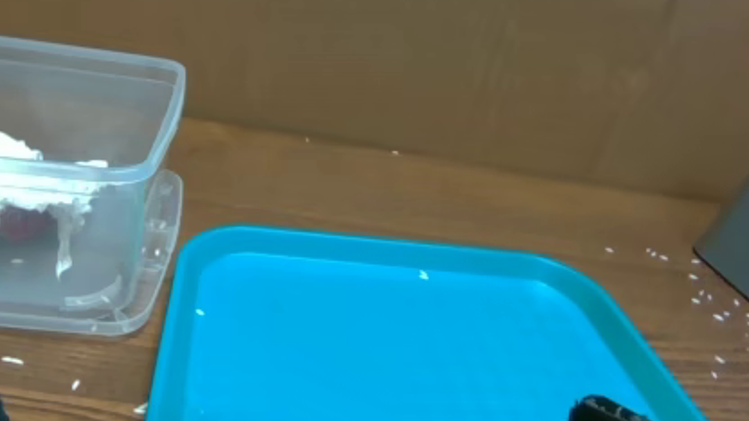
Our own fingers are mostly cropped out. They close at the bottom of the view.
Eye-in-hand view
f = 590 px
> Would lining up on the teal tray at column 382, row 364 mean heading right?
Yes
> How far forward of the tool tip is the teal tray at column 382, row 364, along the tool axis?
19.6 cm
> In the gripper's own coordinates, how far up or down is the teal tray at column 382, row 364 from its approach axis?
15.6 cm down
